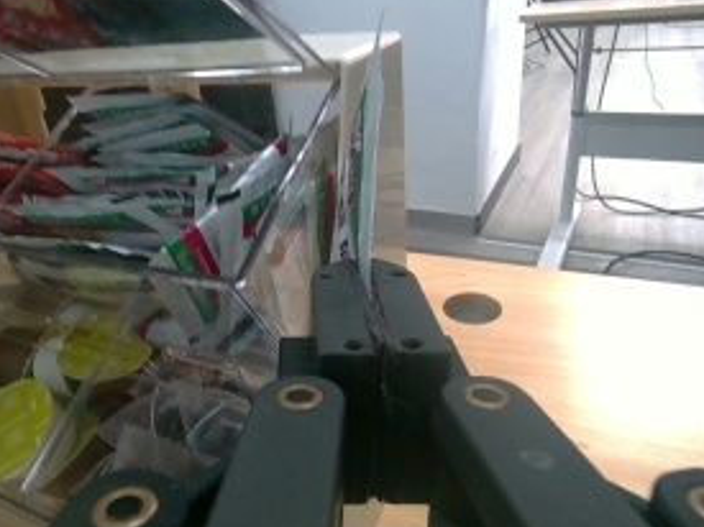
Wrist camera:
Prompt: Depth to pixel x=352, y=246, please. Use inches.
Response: roughly 5.1 in

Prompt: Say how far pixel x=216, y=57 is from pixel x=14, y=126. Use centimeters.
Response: roughly 21.5 cm

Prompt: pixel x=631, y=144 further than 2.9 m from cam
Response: no

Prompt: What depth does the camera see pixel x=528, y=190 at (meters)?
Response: roughly 2.234 m

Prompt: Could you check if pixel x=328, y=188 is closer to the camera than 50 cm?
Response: yes

